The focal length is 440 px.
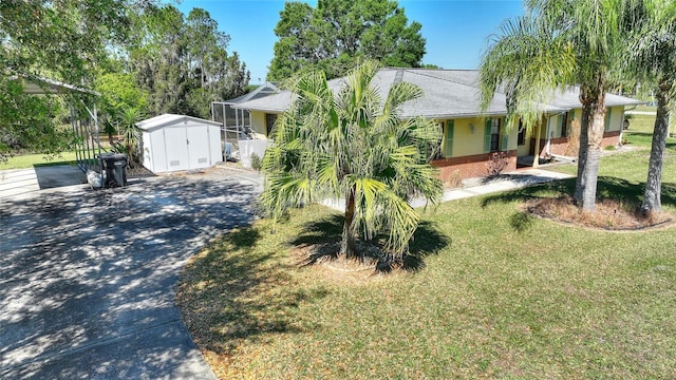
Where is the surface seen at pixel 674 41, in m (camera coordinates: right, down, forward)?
(6.84, -3.02, 8.86)

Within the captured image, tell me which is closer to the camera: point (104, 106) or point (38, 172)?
point (104, 106)

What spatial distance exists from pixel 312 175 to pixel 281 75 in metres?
35.0

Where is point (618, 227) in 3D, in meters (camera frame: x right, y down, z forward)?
(6.60, 0.88, 10.26)

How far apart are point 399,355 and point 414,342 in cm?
37

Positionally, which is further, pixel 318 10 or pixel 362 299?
pixel 318 10

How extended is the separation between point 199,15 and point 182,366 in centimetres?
3936

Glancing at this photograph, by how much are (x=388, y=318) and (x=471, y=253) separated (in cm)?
329

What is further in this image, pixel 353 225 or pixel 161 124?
pixel 161 124

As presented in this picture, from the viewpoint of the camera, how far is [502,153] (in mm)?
17031

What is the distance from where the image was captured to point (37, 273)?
790 cm

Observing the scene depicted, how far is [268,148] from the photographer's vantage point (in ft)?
25.3

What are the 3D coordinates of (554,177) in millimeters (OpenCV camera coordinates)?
(8127, -457, 16391)

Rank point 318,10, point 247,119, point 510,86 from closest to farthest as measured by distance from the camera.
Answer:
1. point 510,86
2. point 247,119
3. point 318,10

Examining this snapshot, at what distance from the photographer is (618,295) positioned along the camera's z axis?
278 inches

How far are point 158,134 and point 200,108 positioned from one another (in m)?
12.8

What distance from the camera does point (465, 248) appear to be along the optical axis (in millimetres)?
9234

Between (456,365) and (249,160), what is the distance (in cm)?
1466

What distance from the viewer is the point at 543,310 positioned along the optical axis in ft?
21.6

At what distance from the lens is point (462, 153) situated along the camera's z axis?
15.7 m

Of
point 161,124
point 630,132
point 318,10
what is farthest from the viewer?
point 318,10

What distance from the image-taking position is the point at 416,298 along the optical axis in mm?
7016

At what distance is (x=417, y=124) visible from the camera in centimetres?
771
